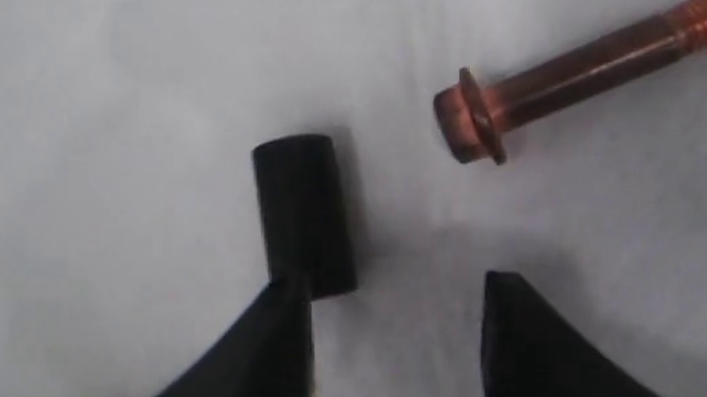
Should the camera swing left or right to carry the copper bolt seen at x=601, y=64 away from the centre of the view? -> Left
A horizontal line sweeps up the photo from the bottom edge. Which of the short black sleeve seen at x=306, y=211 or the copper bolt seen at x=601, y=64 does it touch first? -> The short black sleeve
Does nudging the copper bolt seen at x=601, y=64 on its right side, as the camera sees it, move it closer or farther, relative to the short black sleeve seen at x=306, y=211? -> Closer
